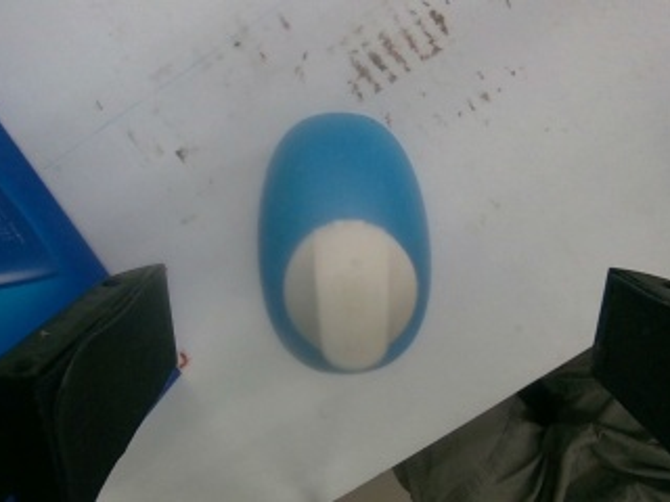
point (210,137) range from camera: 0.285 m
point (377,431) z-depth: 0.314 m
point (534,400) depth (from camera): 0.513 m
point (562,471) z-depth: 0.443 m
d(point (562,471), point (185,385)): 0.374 m
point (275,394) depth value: 0.308 m
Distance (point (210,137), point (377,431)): 0.227 m
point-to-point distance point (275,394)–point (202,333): 0.064 m
